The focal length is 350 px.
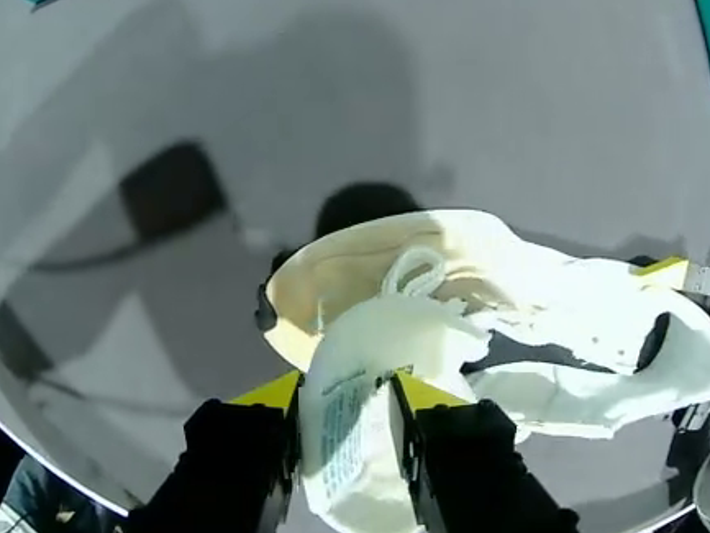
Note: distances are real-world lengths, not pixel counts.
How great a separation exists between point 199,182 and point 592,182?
27.4 cm

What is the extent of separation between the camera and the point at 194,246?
0.222 metres

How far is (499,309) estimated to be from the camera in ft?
0.659

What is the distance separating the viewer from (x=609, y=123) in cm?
18.9

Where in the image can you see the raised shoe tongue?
[353,422]

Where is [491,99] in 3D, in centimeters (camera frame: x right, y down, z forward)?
(8.8, -10.7, 19.3)

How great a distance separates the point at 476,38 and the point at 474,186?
10.3 centimetres

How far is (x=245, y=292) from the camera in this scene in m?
0.226

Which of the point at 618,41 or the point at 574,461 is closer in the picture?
the point at 618,41

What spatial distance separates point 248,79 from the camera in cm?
19.8

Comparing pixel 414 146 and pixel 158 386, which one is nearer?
pixel 414 146

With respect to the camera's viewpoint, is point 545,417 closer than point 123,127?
Yes

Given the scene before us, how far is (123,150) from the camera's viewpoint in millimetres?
211

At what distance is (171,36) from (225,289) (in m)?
0.197

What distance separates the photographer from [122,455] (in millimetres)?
270

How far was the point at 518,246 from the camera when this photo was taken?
202 millimetres

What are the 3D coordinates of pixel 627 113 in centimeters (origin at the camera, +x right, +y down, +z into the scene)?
(20.8, -11.4, 18.5)

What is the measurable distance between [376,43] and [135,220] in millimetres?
211
